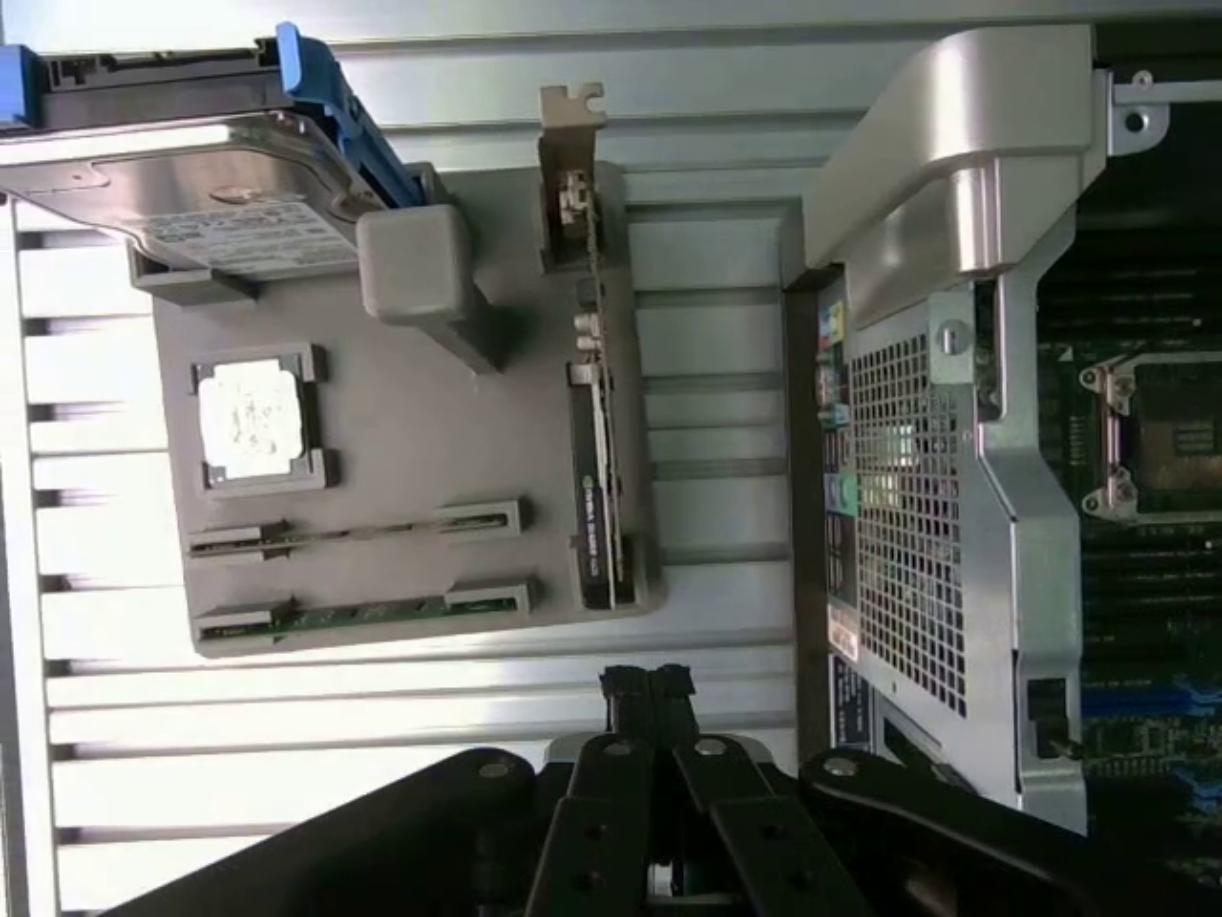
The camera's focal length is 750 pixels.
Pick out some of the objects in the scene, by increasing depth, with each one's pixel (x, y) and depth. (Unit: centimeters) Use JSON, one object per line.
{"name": "hard drive", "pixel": [262, 163], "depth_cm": 21.2}
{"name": "CPU chip", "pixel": [258, 434], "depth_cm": 32.5}
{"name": "gray plastic tray", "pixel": [409, 430], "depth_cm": 33.8}

